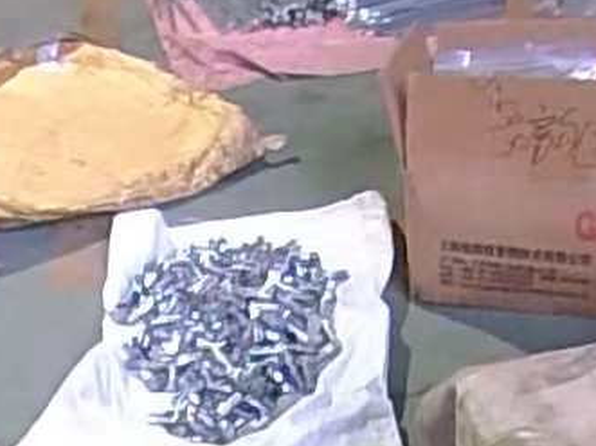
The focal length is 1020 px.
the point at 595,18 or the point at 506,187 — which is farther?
the point at 595,18

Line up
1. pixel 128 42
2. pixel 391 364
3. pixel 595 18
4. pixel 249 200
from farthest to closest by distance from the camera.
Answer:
pixel 128 42
pixel 249 200
pixel 595 18
pixel 391 364

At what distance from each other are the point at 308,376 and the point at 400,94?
33.1cm

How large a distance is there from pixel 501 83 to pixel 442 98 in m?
0.07

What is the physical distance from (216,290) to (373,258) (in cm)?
20.2

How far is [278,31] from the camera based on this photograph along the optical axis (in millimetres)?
2274

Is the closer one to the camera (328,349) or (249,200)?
(328,349)

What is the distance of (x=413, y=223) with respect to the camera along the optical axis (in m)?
1.17

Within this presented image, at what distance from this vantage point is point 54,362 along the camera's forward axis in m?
1.22

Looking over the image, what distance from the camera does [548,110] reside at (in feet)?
3.50

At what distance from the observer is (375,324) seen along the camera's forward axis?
3.719 feet

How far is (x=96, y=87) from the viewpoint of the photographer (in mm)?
2055

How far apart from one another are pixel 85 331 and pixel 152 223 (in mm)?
190

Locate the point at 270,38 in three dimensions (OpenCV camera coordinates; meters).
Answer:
(-0.060, -0.409, 2.256)

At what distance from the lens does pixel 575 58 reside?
122.8cm

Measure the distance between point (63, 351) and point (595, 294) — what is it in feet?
2.04

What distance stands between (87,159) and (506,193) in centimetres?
90.4

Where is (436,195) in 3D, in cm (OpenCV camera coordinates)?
(15.5, -3.1, 115.2)

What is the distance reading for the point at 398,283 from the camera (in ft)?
3.94

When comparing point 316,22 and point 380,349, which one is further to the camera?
point 316,22

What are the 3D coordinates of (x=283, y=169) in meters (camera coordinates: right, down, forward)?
(-0.023, -0.084, 1.614)

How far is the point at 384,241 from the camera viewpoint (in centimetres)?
129.7

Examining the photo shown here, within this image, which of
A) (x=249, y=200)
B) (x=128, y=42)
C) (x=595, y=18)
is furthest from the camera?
(x=128, y=42)
